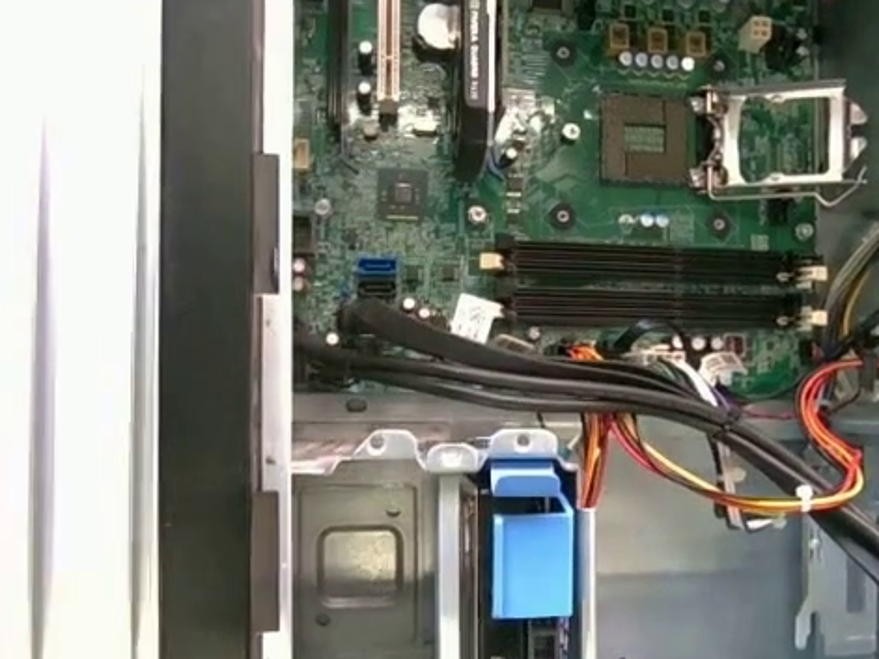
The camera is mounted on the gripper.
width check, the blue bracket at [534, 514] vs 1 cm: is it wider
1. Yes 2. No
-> 1
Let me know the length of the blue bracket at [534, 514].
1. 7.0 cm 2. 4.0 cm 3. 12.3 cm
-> 2
